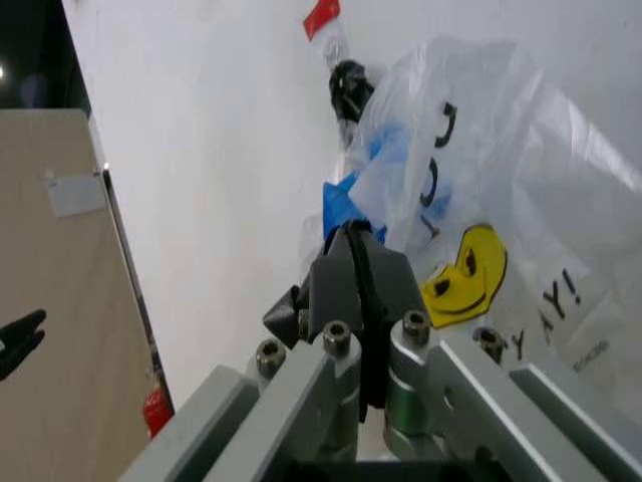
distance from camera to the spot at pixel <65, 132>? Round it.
7ft
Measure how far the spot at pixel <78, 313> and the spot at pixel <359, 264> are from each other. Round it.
7ft
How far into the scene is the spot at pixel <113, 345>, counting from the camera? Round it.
6ft
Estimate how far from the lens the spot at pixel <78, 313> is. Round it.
6ft
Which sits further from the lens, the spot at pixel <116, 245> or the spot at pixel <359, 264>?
the spot at pixel <116, 245>
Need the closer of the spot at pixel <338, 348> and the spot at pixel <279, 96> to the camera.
the spot at pixel <338, 348>
